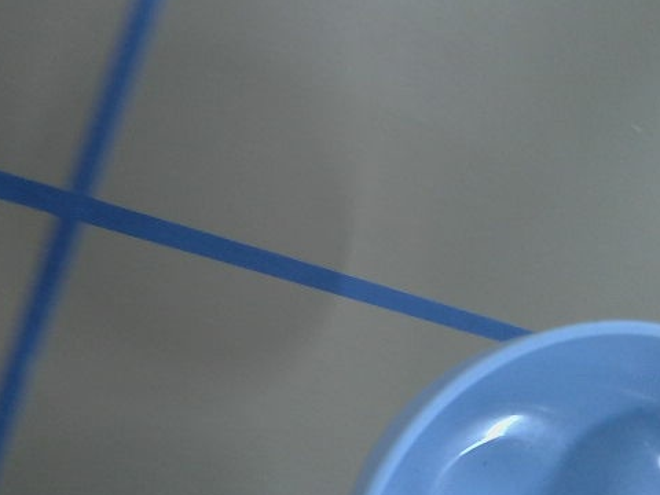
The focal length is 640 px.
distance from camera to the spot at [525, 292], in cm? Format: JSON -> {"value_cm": 33.7}
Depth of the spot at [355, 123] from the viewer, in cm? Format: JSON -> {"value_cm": 29.2}
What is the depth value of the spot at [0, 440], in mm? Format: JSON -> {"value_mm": 233}
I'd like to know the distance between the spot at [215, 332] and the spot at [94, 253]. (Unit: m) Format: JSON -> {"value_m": 0.060}
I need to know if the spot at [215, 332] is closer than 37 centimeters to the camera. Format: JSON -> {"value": true}
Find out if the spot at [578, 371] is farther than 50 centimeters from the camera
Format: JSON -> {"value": false}
